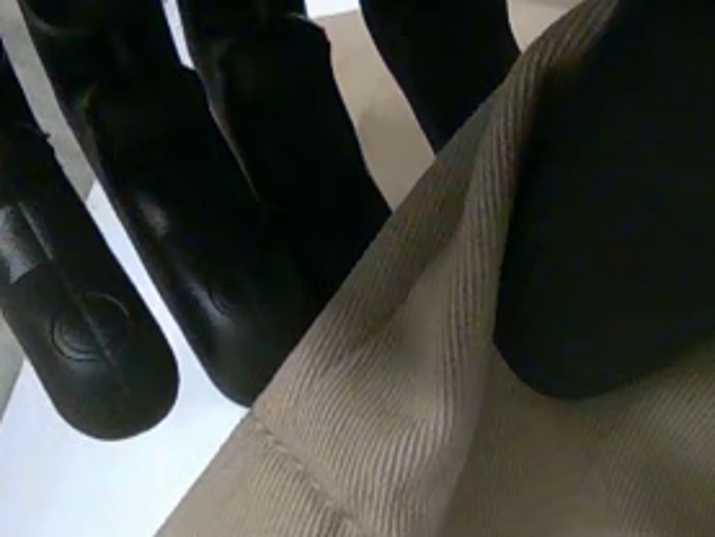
Q: Of pixel column 40, row 533 and pixel column 11, row 383, which sits deeper in the scene?
A: pixel column 11, row 383
Q: Which object has the greater depth, pixel column 21, row 502 or pixel column 151, row 499?
A: pixel column 21, row 502
Q: how far away is pixel column 21, row 502 from pixel column 151, row 499
(in cm)
A: 17.0
Q: Any idea how far pixel column 40, row 533 is from pixel column 11, row 383? (in cm)
A: 15.7
